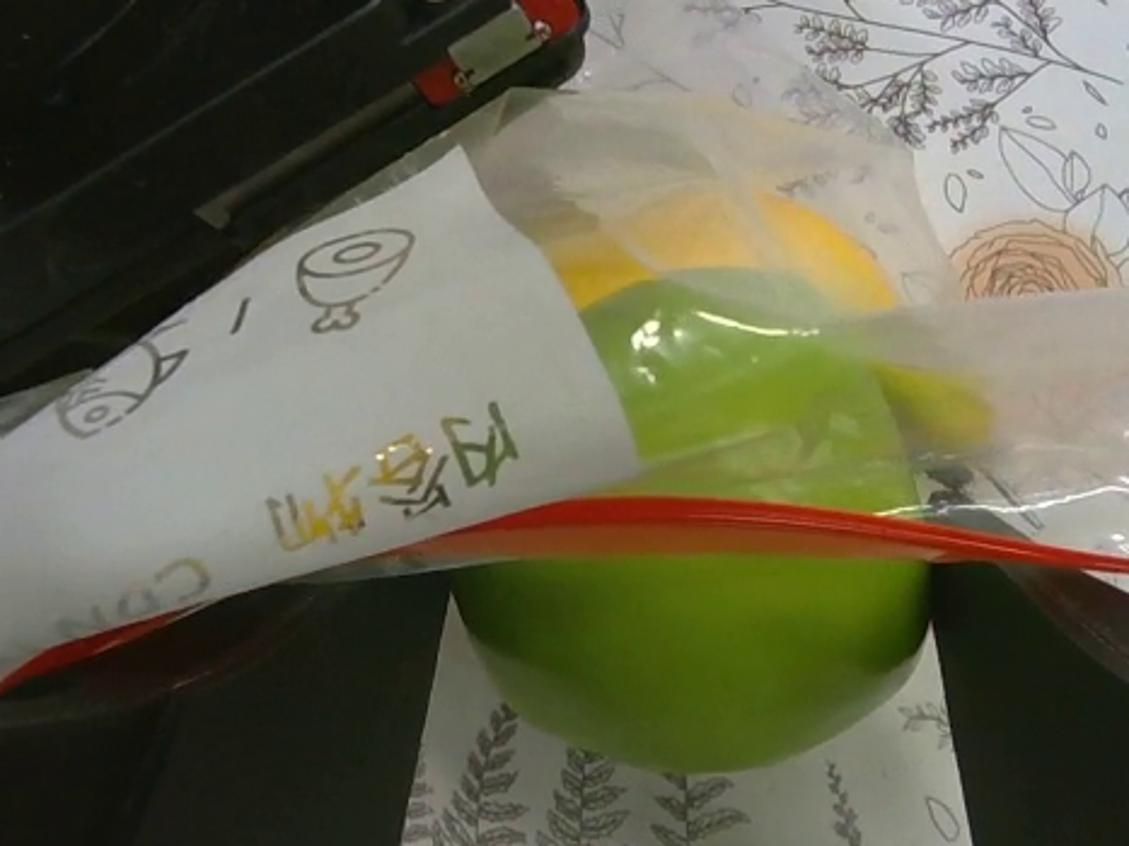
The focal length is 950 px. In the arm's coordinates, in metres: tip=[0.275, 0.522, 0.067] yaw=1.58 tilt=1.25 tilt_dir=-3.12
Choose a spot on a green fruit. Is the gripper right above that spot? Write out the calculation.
Green fruit: at (687, 578)
Where the gripper would land: (690, 517)
Error right in the image ≈ 0.002 m
Error up in the image ≈ -0.016 m
Image right, in the arm's axes = (cos(yaw), sin(yaw)) = (cos(1.58), sin(1.58)) = (-0.009, 1.000)
Image up, in the arm's axes = (-sin(yaw), cos(yaw)) = (-1.000, -0.009)
Move = error right × image right + error up × image up = 0.002 × (-0.009, 1.000) + (-0.016) × (-1.000, -0.009) = (0.016, 0.002) m
Goal = tip + move = (0.275, 0.522) + (0.016, 0.002) = (0.291, 0.524) m
Length of the move = √(0.016² + 0.002²) = 0.016 m
Lined up (within 0.02 m)? 0.016 < 0.02, so yes
